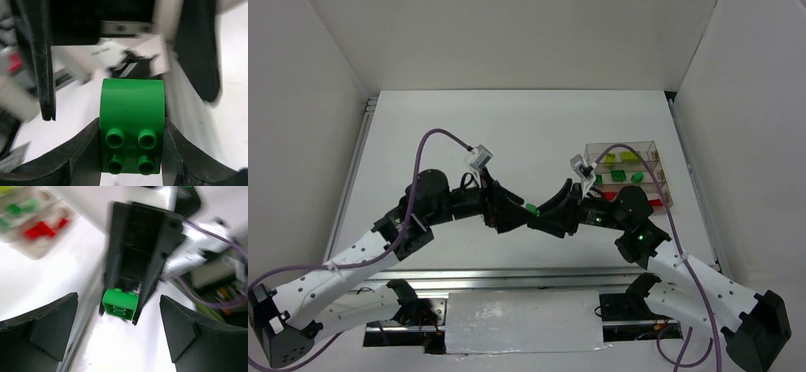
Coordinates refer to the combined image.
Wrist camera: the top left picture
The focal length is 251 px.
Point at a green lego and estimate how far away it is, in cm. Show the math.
Location: (131, 125)
Opposite edges: (132, 79), (132, 172)
Size in pixels = 172 - 79 = 93 px
Physical size: about 5.0 cm
Distance = focal length * physical size / size in pixels = 251 * 5.0 / 93 = 13.5 cm
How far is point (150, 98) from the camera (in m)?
0.128
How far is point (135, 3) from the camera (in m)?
0.184
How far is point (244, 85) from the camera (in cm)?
48.4
